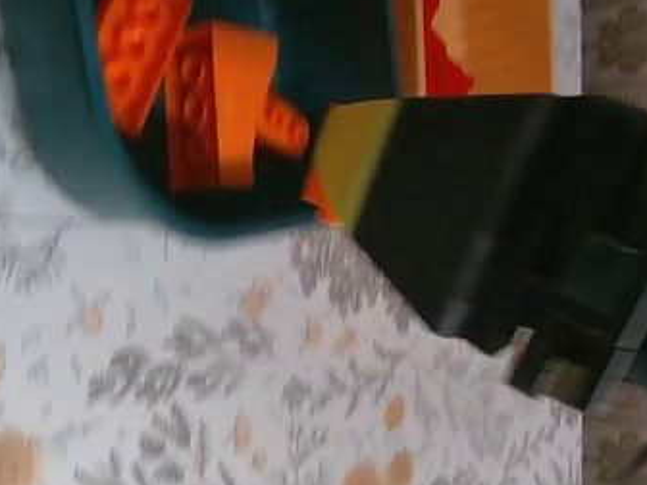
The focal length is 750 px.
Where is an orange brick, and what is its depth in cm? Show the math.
Pixel: (220, 74)
Edges: (197, 187), (230, 25)
Size in pixels = sqrt((230 - 197)^2 + (187 - 25)^2) = 165 px
True size ≈ 6.7 cm
Depth = focal length * true size / size in pixels = 750 * 6.7 / 165 = 30.5 cm
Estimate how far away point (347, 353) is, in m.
0.421
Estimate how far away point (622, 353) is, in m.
0.150
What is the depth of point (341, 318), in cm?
41.6
